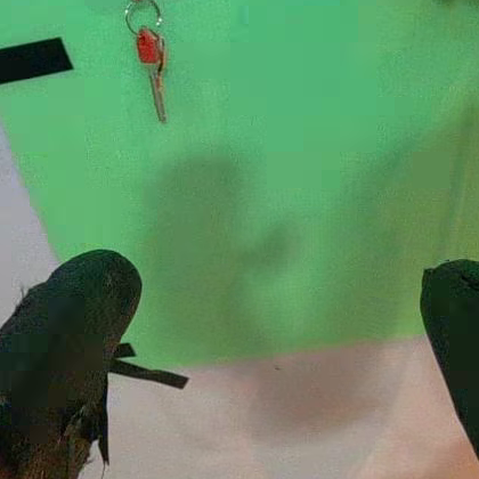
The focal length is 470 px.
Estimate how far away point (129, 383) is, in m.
0.435
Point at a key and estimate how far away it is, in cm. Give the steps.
Position in the image: (151, 43)
Opposite edges: (147, 28), (163, 122)
Apparent size = √((163 - 147)² + (122 - 28)²) = 95 px
True size ≈ 5.4 cm
Distance from the camera = focal length × true size / apparent size = 470 × 5.4 / 95 = 26.7 cm
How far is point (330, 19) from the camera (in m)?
0.253
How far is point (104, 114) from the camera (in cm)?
28.2
